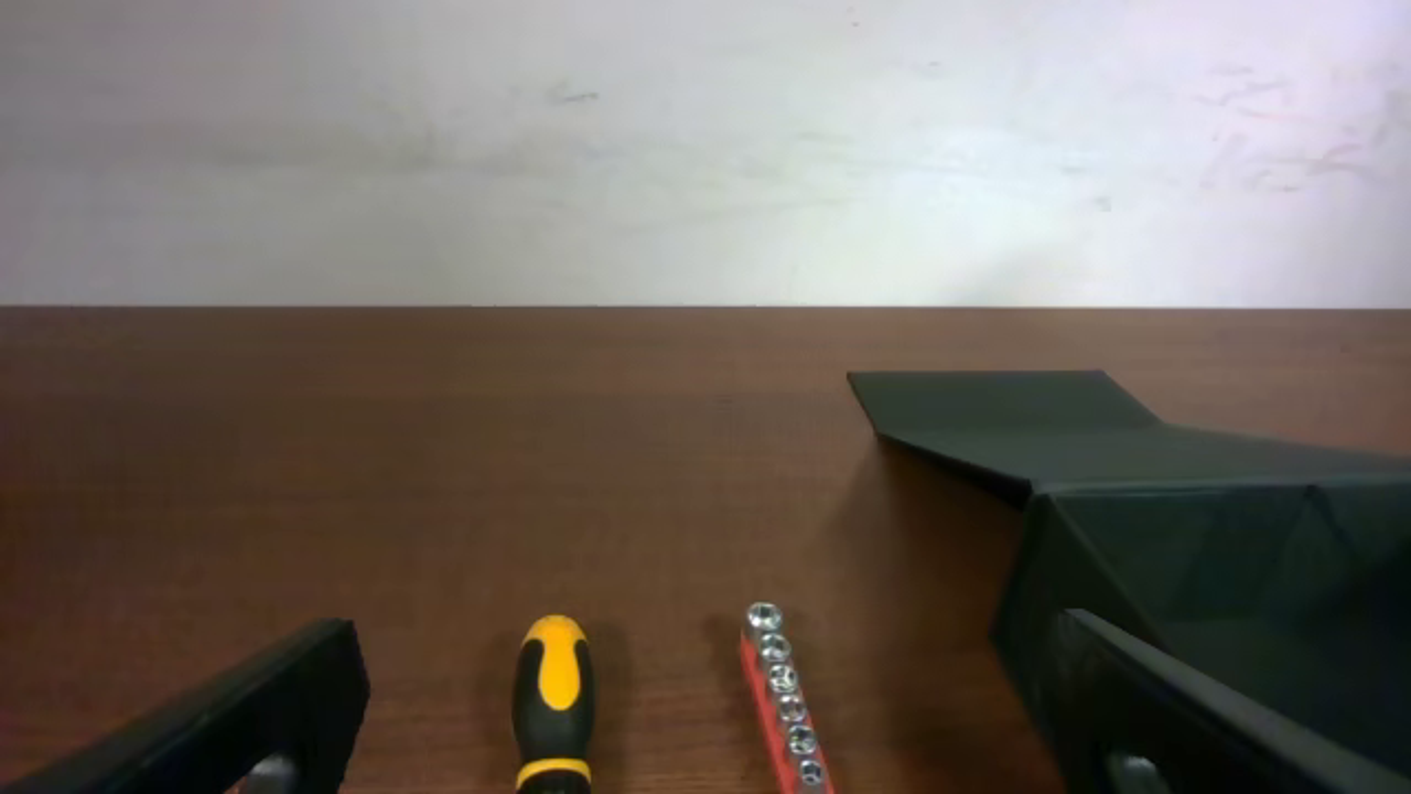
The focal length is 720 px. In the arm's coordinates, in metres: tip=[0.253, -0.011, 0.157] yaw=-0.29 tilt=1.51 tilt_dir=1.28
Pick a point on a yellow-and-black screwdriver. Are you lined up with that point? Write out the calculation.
Yellow-and-black screwdriver: at (556, 669)
Spot straight below the gripper: below the image
Error right in the image ≈ -0.049 m
Error up in the image ≈ 0.113 m
Image right, in the arm's axes = (cos(yaw), sin(yaw)) = (cos(-0.29), sin(-0.29)) = (0.958, -0.286)
Image up, in the arm's axes = (-sin(yaw), cos(yaw)) = (0.286, 0.958)
Move = error right × image right + error up × image up = -0.049 × (0.958, -0.286) + 0.113 × (0.286, 0.958) = (-0.015, 0.122) m
Target = tip + move = (0.253, -0.011) + (-0.015, 0.122) = (0.238, 0.111) m
Distance to move = √((-0.015)² + 0.122²) = 0.123 m
Lined up (within 0.02 m)? 0.123 ≥ 0.02, so no
